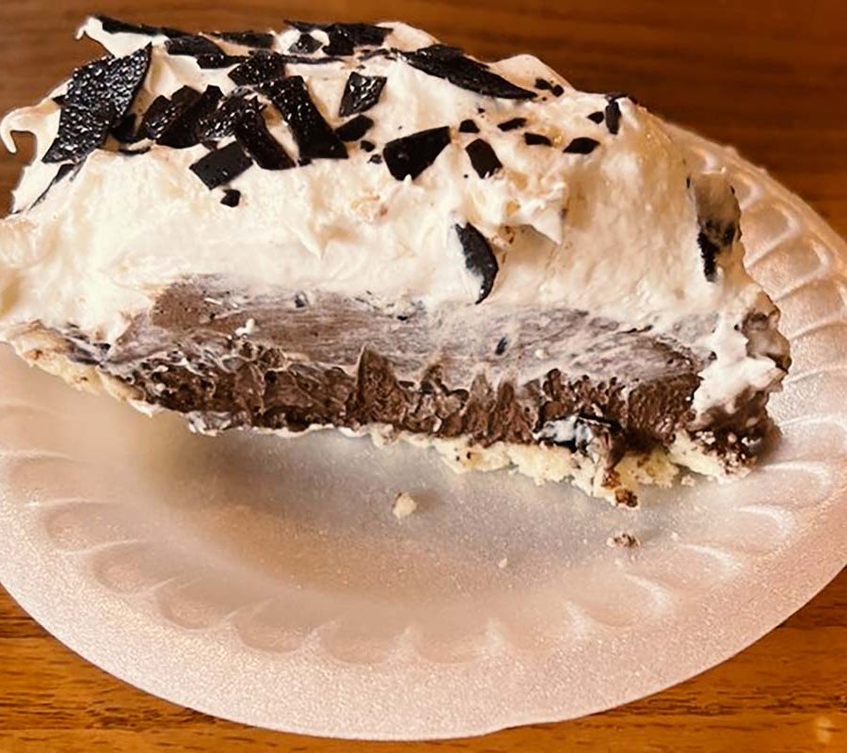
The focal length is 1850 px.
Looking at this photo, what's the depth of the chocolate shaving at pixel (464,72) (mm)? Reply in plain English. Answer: The estimated depth of the chocolate shaving at pixel (464,72) from the camera is 298 mm.
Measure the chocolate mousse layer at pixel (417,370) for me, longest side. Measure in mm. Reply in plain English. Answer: The estimated length of the chocolate mousse layer at pixel (417,370) is 117 mm.
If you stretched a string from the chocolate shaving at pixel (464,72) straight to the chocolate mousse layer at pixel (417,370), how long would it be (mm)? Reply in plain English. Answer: The vector from the chocolate shaving at pixel (464,72) to the chocolate mousse layer at pixel (417,370) has a length of 50 mm.
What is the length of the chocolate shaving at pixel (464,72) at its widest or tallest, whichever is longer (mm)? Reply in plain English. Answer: Lengthwise, the chocolate shaving at pixel (464,72) comes in at around 22 mm.
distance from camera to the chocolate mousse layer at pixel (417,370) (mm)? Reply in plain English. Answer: The z-distance from the camera to the chocolate mousse layer at pixel (417,370) is 310 mm.
